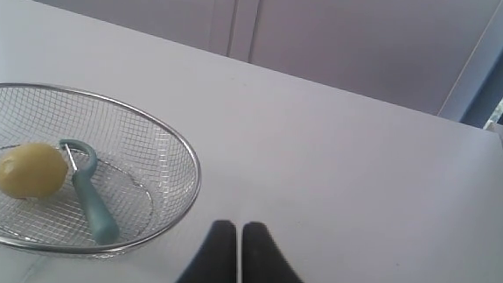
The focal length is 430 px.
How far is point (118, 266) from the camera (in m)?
0.421
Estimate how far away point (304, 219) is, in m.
0.504
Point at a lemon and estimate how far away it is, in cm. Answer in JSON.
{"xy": [31, 170], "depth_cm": 42.8}
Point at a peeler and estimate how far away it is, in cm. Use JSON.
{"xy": [103, 227], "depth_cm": 41.5}
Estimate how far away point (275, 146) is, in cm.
60.0
